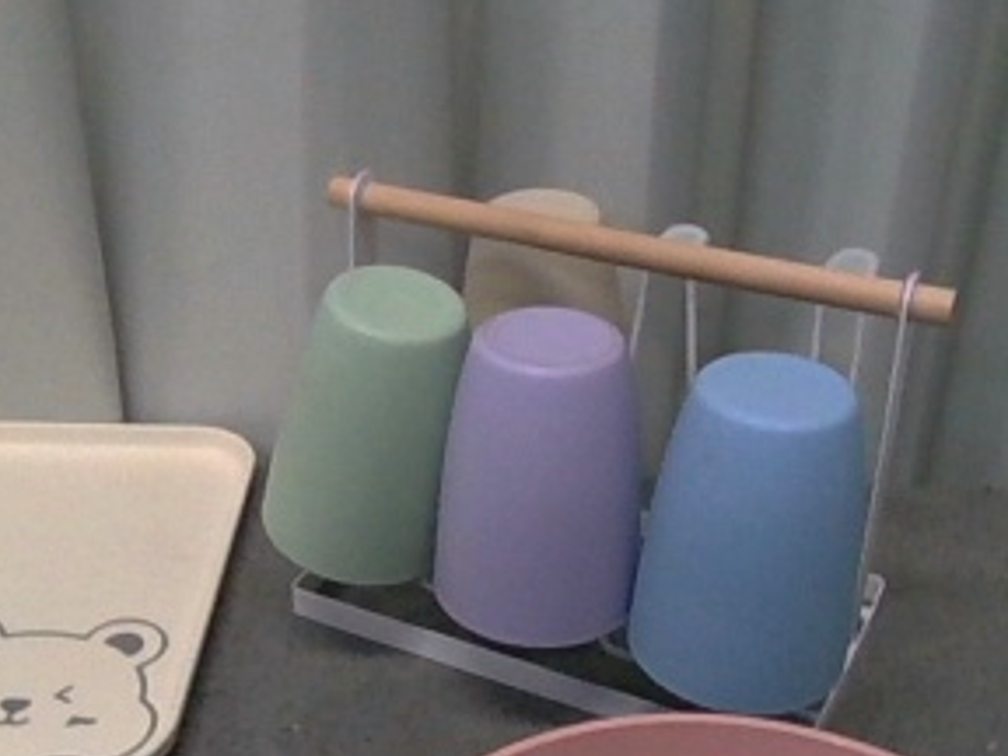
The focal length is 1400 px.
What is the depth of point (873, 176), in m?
0.65
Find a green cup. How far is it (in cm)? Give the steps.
Location: (351, 481)
Edges: (339, 578), (389, 267)
Size in pixels = √((389 - 339)² + (578 - 267)²) = 315 px
Actual size ≈ 12.1 cm
Distance from the camera = focal length · actual size / size in pixels = 1400 · 12.1 / 315 = 53.8 cm
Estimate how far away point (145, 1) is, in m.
0.62
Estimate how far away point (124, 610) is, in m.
0.61
